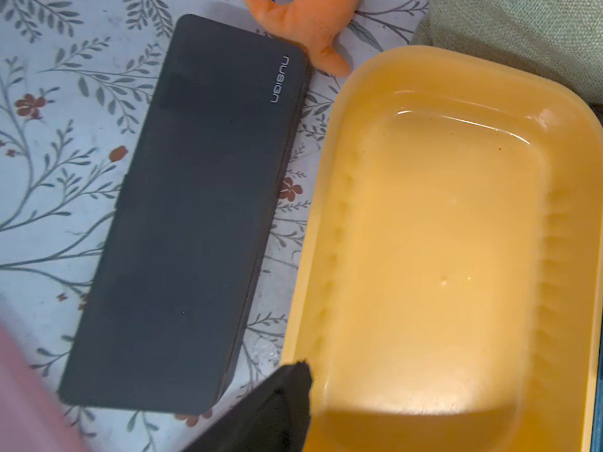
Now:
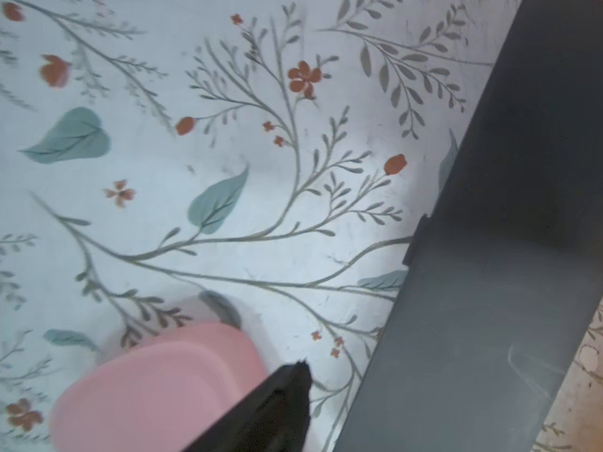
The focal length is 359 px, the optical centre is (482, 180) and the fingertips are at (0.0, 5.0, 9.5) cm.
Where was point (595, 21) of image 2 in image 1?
[225, 36]
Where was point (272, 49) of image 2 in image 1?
out of view
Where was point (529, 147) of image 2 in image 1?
[195, 114]
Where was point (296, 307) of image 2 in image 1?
[40, 278]
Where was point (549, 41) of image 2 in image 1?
[198, 51]
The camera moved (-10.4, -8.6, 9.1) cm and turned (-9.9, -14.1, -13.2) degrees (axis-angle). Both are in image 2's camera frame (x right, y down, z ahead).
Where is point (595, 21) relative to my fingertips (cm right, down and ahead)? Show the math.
Same point in image 1: (225, 36)
Lens distortion: small
Without the rotation = (225, 36) rotated by (9.9, 14.1, 13.2) degrees = (366, -63)
Parallax in x = 366 - 595 = -229 px
Pixels from centre = 366 - 482 = -116 px
Depth = (focal length * move right - pixels from centre * move ahead) / parallax = (359 * (-10.4) - (-116) * 9.1) / (-229) = (-3733.6 - (-1055.6)) / (-229) = -2678 / (-229) = 11.7 cm
Right of the camera ~ 3.7 cm
Down from the camera ~ -4.9 cm
From the fingertips = (right, down, depth) - fingertips = (3.7, -4.9, 11.7) - (0.0, 5.0, 9.5) = (3.7, -9.9, 2.2) cm
Between the fingers? no
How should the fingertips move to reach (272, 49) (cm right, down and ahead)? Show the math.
Same point in image 1: out of view, so can't triangulate
Depth ~ 13.8 cm
Right of the camera ~ -8.0 cm
Down from the camera ~ -4.7 cm
From the fingertips = (right, down, depth) - fingertips = (-8.0, -4.7, 13.8) - (0.0, 5.0, 9.5) = (-8.0, -9.7, 4.3) cm
Between the fingers? no
